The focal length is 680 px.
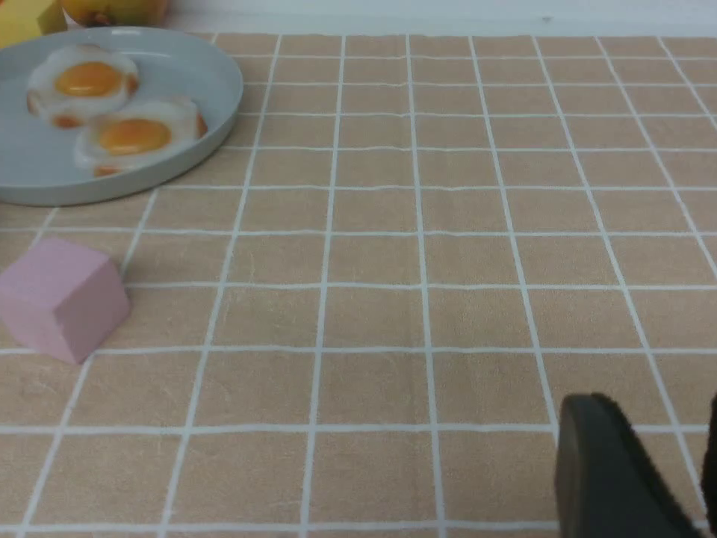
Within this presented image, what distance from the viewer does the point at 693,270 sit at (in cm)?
32.6

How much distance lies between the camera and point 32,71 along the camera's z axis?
462 mm

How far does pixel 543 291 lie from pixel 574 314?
19mm

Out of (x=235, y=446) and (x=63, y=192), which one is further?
(x=63, y=192)

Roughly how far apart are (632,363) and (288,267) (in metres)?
0.16

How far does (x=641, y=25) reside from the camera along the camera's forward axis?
528 mm

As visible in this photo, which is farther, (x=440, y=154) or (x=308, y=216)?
(x=440, y=154)

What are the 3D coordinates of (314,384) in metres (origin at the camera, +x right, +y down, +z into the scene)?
(-0.018, 0.048, 0.279)

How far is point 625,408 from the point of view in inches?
10.54

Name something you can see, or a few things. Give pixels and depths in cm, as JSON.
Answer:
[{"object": "pink cube", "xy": [59, 296], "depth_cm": 27.1}]

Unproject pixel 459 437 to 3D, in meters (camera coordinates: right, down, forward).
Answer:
(0.039, 0.065, 0.259)

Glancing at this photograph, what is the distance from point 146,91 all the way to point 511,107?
0.24m

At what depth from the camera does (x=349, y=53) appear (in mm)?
499

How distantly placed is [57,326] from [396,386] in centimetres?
13.6

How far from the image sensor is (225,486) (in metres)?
0.25

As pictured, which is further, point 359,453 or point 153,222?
point 153,222

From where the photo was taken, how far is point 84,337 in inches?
11.25

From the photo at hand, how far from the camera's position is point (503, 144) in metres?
0.41
